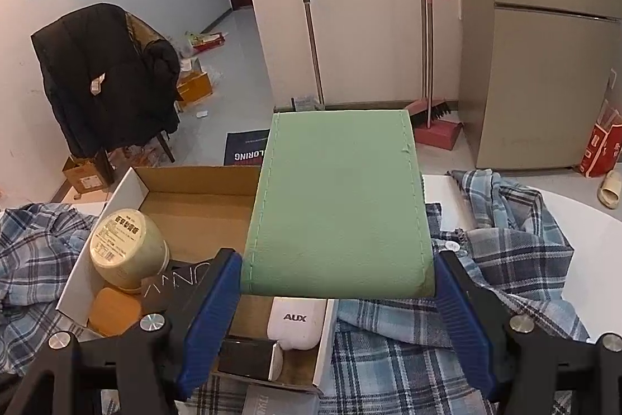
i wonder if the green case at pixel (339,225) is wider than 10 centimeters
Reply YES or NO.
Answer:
NO
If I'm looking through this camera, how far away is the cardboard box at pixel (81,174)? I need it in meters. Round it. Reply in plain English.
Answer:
From where the picture was taken, the cardboard box at pixel (81,174) is about 1.48 meters away.
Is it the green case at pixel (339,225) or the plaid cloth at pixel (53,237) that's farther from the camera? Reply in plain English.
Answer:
Of the green case at pixel (339,225) and the plaid cloth at pixel (53,237), the more distant from the viewpoint is the plaid cloth.
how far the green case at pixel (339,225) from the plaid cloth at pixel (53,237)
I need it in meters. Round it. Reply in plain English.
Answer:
The Euclidean distance from the green case at pixel (339,225) to the plaid cloth at pixel (53,237) measures 0.36 meters.
